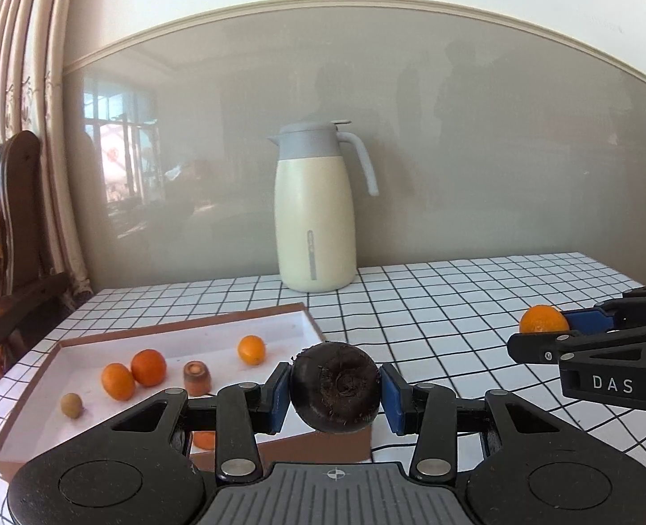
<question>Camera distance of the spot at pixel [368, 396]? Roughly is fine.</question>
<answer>about 12 cm</answer>
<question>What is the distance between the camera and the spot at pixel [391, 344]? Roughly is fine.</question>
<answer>about 38 cm</answer>
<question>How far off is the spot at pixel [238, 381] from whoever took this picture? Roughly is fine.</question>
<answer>about 33 cm</answer>
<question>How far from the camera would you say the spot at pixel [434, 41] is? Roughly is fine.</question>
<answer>about 56 cm</answer>
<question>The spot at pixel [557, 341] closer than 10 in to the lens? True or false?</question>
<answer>true</answer>
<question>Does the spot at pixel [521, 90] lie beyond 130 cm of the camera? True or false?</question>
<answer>false</answer>
